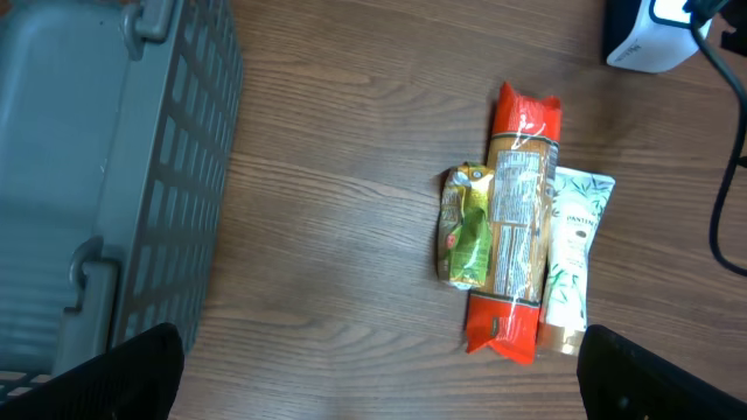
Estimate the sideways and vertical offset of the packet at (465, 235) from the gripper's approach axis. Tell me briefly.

Move the gripper 9.1cm right and 12.1cm down.

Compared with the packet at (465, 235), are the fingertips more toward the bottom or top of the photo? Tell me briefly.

The fingertips are closer to the bottom edge than the packet at (465, 235).

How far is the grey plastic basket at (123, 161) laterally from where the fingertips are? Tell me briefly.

12.0cm left.

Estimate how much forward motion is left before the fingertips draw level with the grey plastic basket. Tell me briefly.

10.0cm.

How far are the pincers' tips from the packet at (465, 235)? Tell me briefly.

Approximately 30.8cm.

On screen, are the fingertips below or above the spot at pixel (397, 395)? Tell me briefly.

The fingertips appear above the spot at pixel (397, 395) in the frame.

